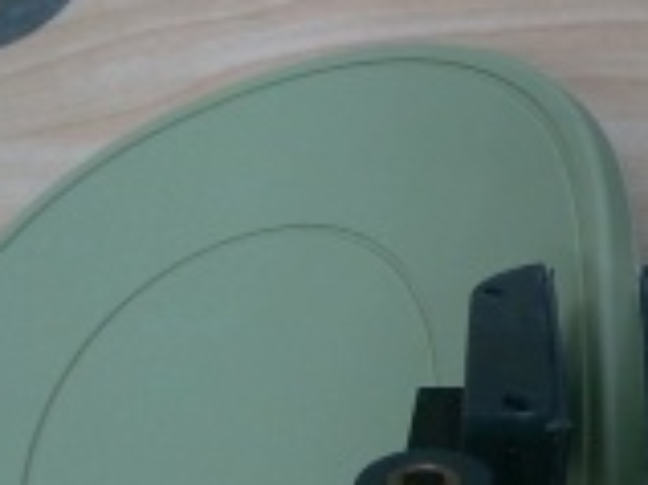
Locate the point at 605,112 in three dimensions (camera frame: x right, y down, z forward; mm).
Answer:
(53, -25, 162)

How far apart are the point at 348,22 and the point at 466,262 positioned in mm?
78

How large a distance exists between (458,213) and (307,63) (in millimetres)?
55

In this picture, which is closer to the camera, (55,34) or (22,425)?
(22,425)

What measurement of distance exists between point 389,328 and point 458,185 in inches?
1.13

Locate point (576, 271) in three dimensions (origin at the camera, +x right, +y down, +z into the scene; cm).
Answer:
(3.6, 0.4, 12.2)

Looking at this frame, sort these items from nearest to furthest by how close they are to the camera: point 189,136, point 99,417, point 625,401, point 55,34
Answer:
point 625,401
point 99,417
point 189,136
point 55,34

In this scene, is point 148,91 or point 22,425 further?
point 148,91

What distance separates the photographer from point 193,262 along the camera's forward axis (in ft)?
0.578

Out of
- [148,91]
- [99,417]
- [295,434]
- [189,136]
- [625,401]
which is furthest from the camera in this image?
[148,91]

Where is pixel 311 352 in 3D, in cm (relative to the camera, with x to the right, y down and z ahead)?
(-0.1, 1.8, 15.1)

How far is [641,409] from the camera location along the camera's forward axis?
3.60 inches

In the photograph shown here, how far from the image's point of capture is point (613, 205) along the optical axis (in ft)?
0.408

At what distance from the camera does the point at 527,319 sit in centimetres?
9.1

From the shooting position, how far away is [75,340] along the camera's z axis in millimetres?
179

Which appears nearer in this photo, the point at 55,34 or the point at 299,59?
the point at 299,59

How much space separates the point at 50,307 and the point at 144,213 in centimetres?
2.5

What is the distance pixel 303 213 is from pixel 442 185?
0.028 metres

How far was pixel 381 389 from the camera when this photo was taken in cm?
13.9

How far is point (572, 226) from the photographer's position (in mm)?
129

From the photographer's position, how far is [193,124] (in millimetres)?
193

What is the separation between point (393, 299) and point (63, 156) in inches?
3.84

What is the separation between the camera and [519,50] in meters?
0.177
